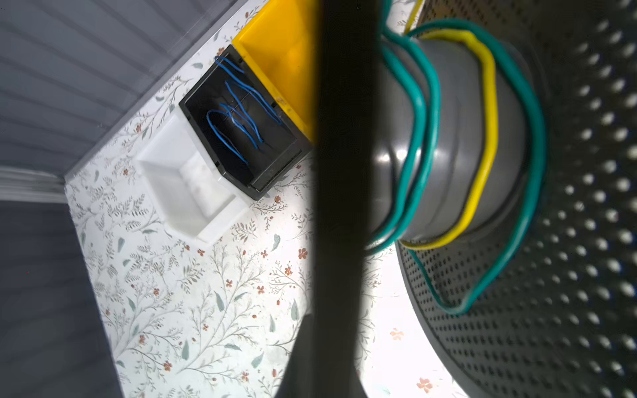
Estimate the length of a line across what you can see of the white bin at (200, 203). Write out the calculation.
Real span: about 18.2 cm
Opposite edges: (150, 141), (223, 232)
Span in pixels = sqrt((223 - 150)^2 + (232 - 141)^2) = 117 px
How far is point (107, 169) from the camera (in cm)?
49.7
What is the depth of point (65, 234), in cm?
53.3
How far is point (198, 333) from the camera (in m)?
0.40
